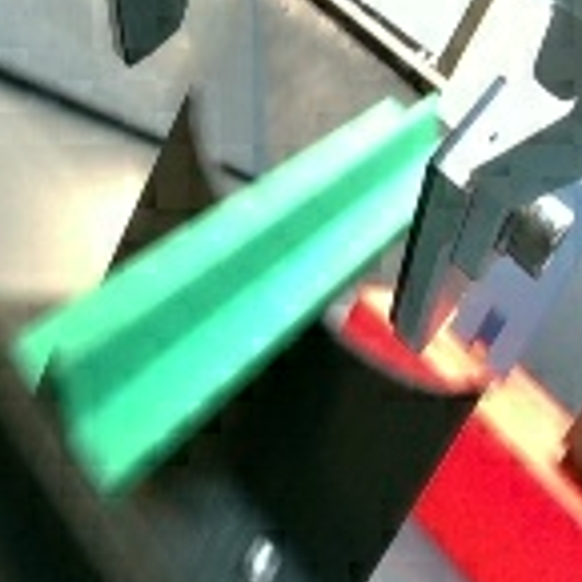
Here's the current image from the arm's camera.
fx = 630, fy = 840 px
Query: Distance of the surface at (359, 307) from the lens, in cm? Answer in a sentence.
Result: The surface at (359, 307) appears at a camera distance of 31.0 cm.
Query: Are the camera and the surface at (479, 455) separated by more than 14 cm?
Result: Yes.
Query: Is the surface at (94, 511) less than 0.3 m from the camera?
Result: Yes.
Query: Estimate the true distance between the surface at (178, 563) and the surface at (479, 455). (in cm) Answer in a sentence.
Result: The surface at (178, 563) and the surface at (479, 455) are 17.4 cm apart.
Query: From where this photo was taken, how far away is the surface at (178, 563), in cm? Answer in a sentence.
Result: The z-distance from the camera to the surface at (178, 563) is 15.7 cm.
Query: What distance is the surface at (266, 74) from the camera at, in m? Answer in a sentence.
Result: The z-distance from the camera to the surface at (266, 74) is 0.684 m.
